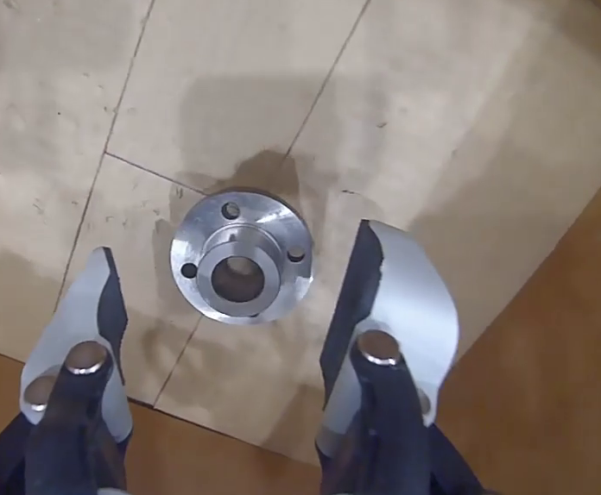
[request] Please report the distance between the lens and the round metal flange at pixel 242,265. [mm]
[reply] 156mm
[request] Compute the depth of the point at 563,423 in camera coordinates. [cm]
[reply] 13.6cm
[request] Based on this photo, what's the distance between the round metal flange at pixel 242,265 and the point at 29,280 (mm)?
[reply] 90mm
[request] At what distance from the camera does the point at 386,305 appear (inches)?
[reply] 3.8in
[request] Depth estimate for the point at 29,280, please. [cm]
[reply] 15.8cm
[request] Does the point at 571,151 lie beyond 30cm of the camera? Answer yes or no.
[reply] no
